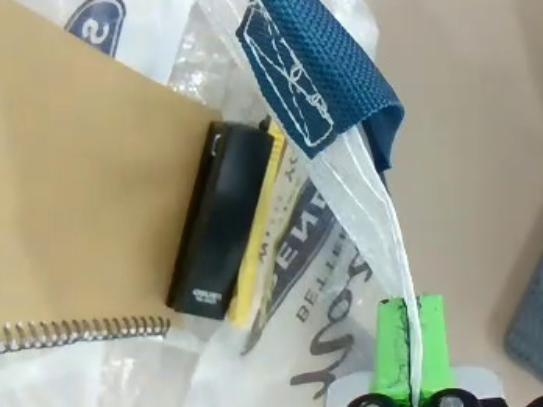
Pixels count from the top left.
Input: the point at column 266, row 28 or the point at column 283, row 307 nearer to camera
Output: the point at column 266, row 28
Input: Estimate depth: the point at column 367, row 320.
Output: about 353 mm
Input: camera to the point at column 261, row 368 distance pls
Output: about 354 mm
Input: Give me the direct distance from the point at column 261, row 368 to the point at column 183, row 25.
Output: about 229 mm
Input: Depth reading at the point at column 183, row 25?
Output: about 365 mm
